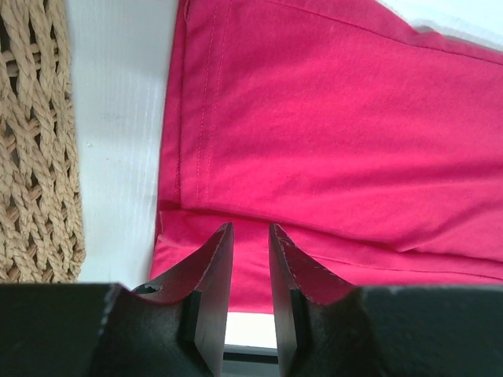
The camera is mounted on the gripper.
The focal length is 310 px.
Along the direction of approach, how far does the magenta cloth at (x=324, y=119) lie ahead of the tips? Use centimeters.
7 centimeters
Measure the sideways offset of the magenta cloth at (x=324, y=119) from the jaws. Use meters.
right 0.05 meters
